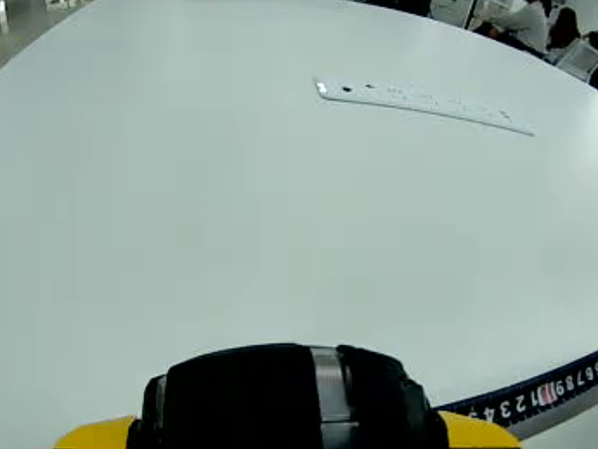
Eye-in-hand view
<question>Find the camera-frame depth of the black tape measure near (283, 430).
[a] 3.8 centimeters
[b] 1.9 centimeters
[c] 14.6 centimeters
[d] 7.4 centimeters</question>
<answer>[d] 7.4 centimeters</answer>
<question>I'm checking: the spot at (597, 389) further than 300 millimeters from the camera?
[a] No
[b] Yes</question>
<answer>[a] No</answer>
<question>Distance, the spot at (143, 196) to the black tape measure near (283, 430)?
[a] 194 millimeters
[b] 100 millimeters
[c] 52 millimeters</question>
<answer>[a] 194 millimeters</answer>
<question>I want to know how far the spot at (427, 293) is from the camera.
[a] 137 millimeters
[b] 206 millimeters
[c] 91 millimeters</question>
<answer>[b] 206 millimeters</answer>
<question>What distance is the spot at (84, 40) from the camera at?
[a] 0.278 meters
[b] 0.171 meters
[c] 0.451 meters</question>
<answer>[c] 0.451 meters</answer>
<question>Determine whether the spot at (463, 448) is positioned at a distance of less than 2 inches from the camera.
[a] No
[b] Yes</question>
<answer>[a] No</answer>
